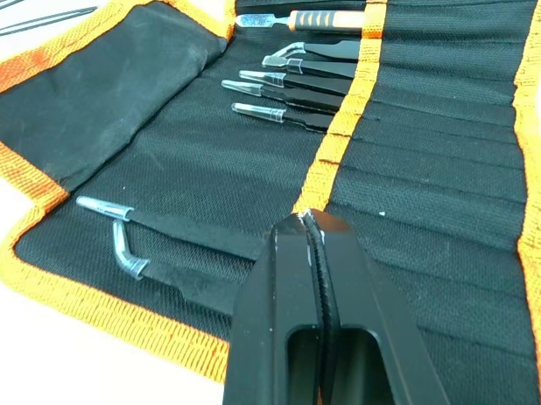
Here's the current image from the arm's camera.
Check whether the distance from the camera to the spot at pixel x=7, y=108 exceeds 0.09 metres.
Yep.
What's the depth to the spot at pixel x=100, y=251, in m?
0.113 metres, roughly.
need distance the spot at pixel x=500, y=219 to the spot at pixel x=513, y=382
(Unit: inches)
My estimate is 1.8 inches.
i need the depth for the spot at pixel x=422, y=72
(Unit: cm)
It's roughly 15.8 centimetres from the lens.
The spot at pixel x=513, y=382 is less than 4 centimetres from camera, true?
Nope.
